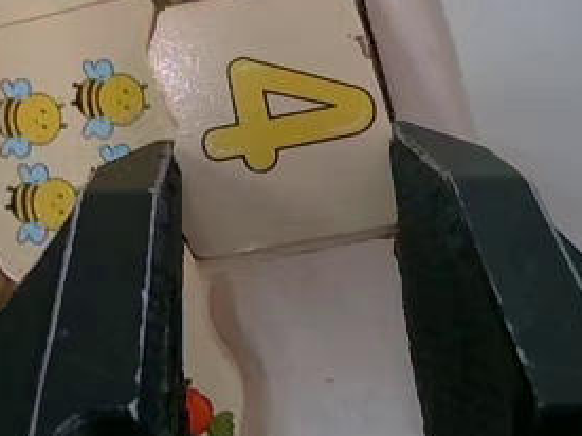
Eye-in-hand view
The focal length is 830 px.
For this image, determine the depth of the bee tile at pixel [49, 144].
0.107 metres

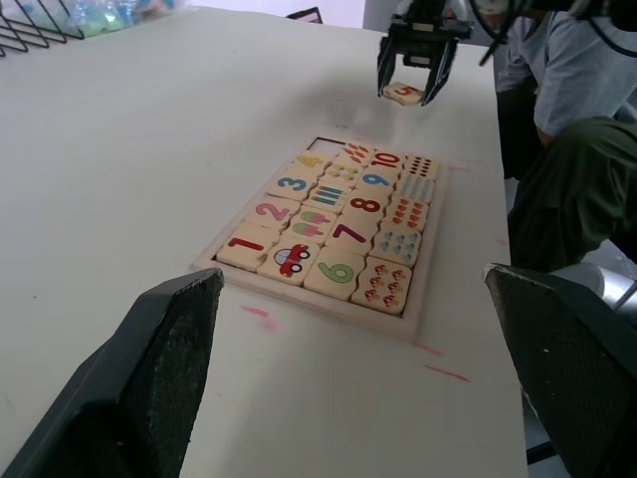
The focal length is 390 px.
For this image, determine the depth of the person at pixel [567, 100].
0.863 metres

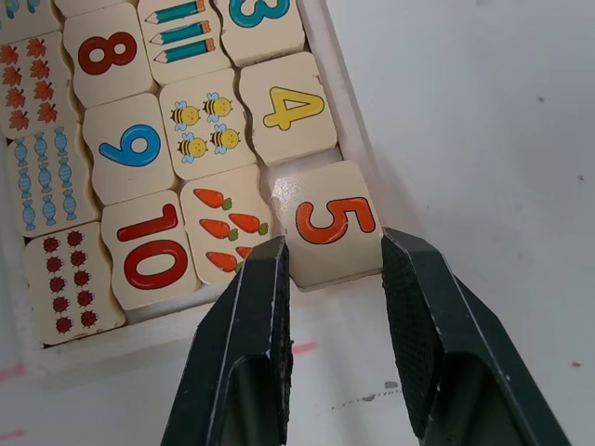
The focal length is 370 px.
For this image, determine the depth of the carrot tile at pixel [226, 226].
0.120 metres

